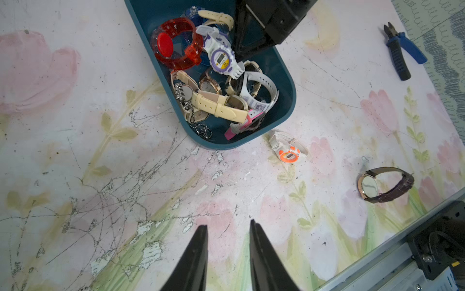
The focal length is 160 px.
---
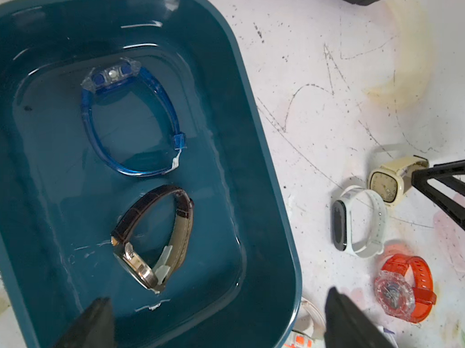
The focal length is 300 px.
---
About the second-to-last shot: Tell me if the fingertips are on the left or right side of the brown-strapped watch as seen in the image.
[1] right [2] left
[2]
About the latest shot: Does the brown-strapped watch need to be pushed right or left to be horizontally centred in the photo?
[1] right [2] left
[1]
